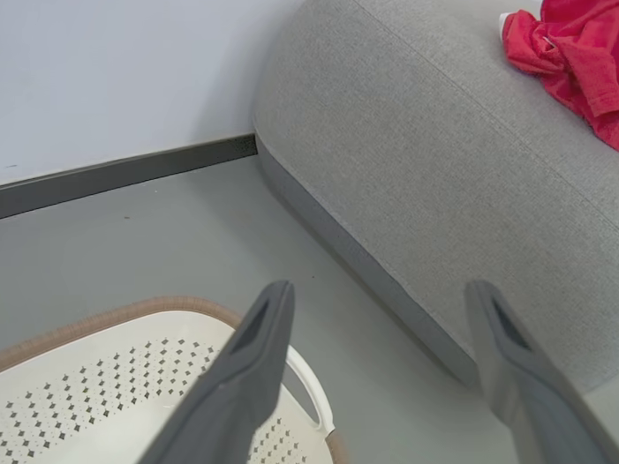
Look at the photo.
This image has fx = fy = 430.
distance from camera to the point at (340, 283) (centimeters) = 60.9
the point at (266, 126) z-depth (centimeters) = 58.7
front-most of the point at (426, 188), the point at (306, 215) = point at (426, 188)
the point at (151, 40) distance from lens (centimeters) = 47.7
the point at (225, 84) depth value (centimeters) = 58.7
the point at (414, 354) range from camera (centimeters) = 56.8
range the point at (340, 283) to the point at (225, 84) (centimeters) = 30.6
